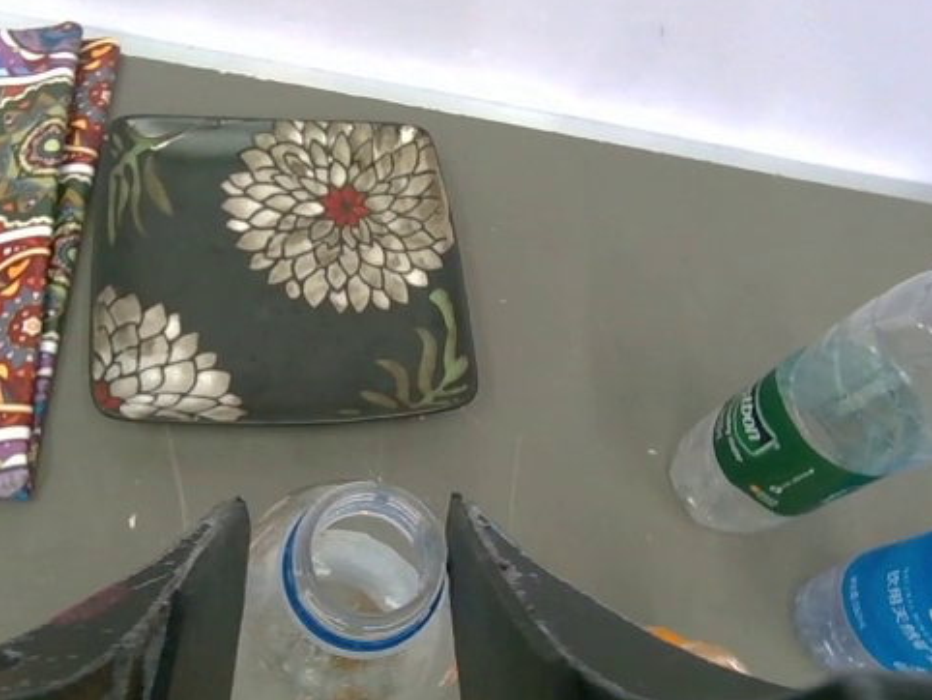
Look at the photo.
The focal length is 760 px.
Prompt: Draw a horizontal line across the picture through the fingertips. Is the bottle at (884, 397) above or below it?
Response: Above

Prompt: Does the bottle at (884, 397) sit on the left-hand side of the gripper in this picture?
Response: No

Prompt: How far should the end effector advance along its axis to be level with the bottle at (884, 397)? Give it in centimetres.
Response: 10.2 cm

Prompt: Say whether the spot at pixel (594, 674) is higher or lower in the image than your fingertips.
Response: Lower

